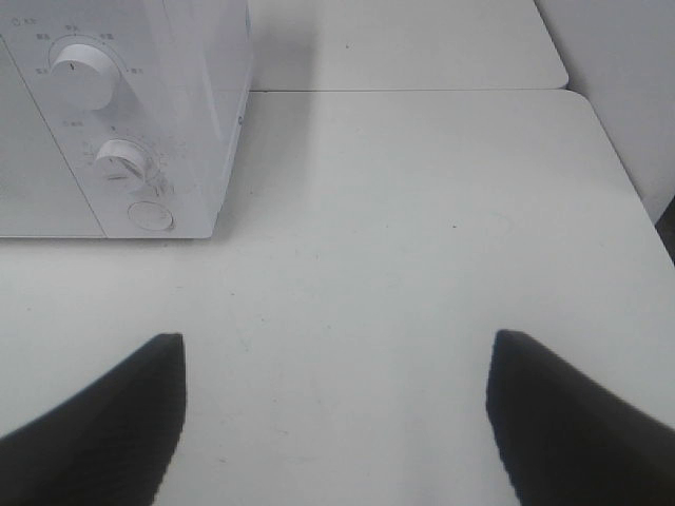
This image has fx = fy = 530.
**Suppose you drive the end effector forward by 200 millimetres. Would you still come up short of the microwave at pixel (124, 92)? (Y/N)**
Y

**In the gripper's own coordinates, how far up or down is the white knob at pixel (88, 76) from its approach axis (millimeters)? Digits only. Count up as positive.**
46

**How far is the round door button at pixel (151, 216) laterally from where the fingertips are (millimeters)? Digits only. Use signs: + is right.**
-149

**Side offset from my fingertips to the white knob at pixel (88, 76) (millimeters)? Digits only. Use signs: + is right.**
-146

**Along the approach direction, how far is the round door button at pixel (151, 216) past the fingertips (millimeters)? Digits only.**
320

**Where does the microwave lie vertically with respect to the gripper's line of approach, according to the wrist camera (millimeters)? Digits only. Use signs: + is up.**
34

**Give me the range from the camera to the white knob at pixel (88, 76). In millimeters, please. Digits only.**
322

